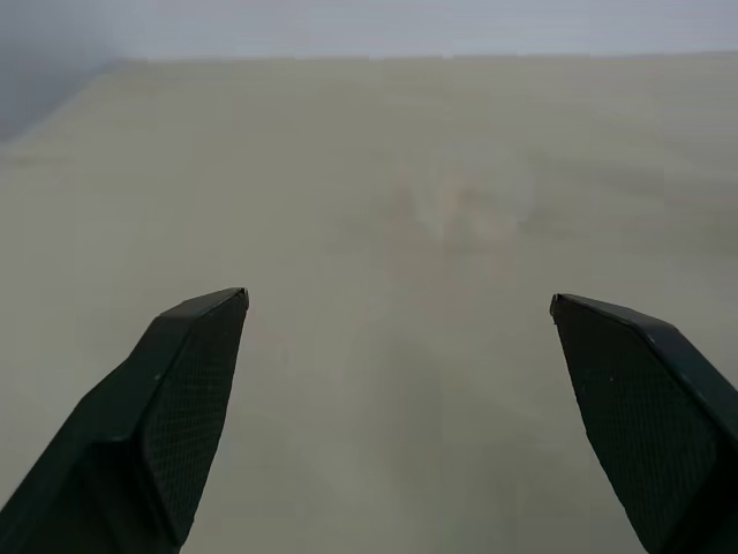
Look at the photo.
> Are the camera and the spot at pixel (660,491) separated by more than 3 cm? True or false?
true
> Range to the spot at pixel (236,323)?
about 9.6 cm
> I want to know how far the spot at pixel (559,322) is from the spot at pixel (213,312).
about 7.2 cm
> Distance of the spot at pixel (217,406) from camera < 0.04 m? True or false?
false
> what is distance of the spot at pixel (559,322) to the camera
about 9.9 cm
